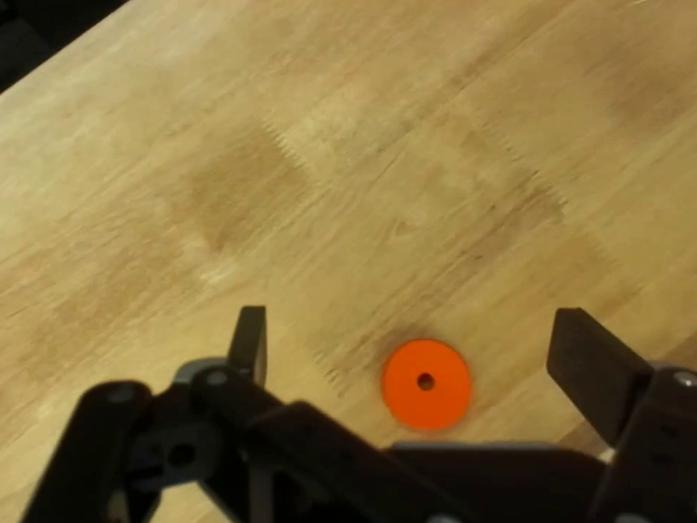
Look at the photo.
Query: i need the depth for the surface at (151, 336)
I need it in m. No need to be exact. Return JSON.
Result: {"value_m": 0.24}
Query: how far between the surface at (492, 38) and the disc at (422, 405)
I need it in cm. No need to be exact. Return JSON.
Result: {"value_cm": 18}
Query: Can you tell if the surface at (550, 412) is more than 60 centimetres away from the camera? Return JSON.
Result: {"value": false}
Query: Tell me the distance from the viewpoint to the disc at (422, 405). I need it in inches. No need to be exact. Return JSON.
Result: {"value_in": 9}
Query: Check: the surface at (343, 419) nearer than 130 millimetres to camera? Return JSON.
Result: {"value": false}
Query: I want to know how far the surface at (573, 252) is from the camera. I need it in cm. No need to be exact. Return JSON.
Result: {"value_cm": 25}
